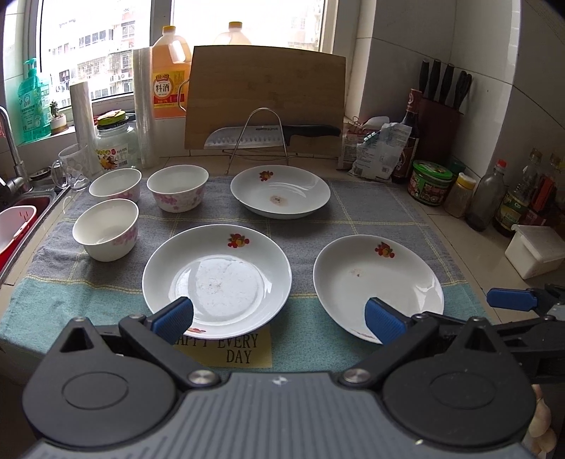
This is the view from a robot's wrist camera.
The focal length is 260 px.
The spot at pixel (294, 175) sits 53.9 centimeters from the camera.
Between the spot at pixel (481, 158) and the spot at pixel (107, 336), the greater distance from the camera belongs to the spot at pixel (481, 158).
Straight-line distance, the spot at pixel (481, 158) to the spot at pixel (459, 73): 23.8 centimeters.
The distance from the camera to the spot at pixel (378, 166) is 58.4 centimeters.
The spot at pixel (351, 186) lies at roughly 57.6 centimeters from the camera.
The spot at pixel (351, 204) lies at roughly 51.3 centimeters from the camera.
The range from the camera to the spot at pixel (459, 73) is 46.5 centimeters.
